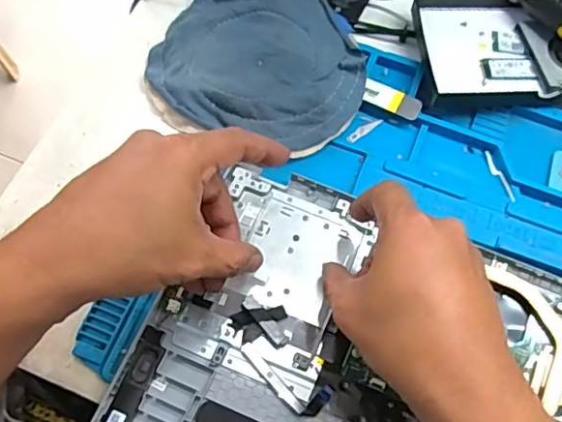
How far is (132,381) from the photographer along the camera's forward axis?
35.5cm

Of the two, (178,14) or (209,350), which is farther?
(178,14)

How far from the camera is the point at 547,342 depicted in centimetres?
37.0

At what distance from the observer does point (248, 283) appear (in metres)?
0.390

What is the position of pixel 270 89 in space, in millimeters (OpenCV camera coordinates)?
(-8, -91, 450)

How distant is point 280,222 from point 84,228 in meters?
0.160

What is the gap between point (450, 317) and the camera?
276 mm

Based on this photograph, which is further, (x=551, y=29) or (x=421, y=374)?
(x=551, y=29)

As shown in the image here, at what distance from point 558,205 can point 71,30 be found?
1425 mm

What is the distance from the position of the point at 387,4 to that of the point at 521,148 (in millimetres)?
174

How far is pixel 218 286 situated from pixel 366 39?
9.61 inches

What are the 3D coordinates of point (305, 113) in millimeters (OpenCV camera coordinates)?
(19, -72, 447)

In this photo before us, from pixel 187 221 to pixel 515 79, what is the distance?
11.72 inches

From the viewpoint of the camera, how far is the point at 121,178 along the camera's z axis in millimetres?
302

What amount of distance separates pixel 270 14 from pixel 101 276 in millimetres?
278

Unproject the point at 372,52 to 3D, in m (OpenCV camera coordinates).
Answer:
(0.075, -0.126, 0.479)

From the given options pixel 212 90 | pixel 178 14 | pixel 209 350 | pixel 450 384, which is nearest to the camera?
pixel 450 384

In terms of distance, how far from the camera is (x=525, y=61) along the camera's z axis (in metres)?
0.470

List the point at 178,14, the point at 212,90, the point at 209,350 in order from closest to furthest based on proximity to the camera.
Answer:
the point at 209,350
the point at 212,90
the point at 178,14

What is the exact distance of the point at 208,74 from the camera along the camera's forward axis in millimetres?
462

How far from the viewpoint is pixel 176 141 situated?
1.034ft

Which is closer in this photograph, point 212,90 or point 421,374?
point 421,374

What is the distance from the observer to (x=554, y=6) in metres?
0.462
